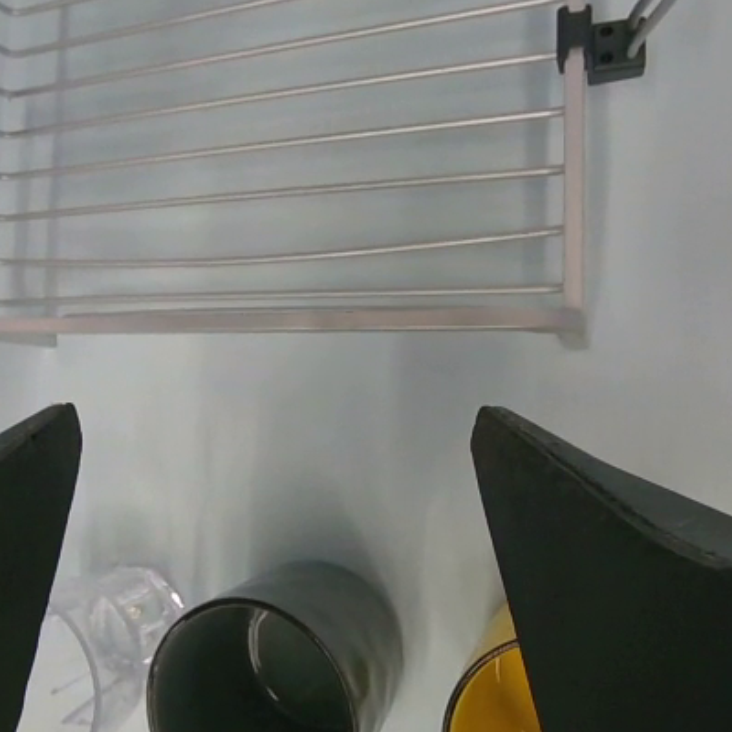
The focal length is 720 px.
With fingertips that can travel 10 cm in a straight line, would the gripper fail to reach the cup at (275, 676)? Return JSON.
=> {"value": true}
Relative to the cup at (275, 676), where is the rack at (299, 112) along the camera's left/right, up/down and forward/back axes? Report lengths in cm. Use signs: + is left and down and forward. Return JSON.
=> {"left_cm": -1, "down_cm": -28, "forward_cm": 2}
